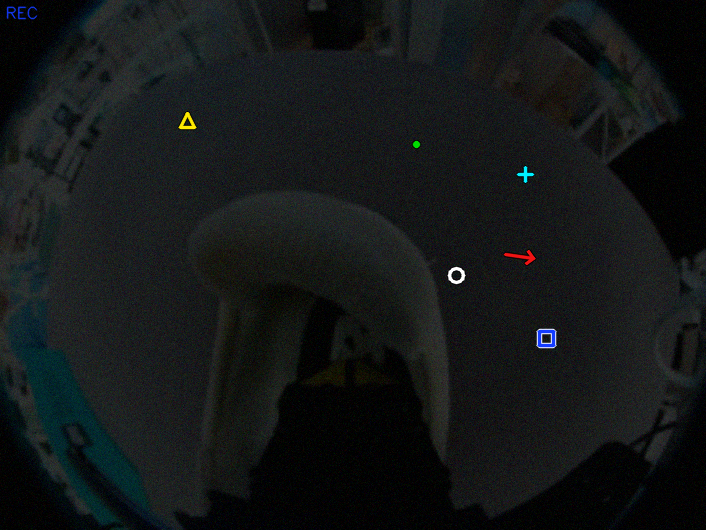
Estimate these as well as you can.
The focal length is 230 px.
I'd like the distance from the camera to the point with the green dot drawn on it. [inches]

Around 6.4 in.

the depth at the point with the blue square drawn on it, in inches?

Around 5.0 in.

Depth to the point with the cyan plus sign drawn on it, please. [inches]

Around 6.0 in.

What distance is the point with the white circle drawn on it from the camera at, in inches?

Around 5.6 in.

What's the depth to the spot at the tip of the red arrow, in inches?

Around 5.5 in.

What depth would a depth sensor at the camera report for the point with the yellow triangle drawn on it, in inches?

Around 7.8 in.

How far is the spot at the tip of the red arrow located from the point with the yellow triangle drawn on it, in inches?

Around 15.8 in.

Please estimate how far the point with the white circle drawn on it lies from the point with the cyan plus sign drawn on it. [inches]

Around 4.9 in.

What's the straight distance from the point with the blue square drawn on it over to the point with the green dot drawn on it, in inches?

Around 7.3 in.

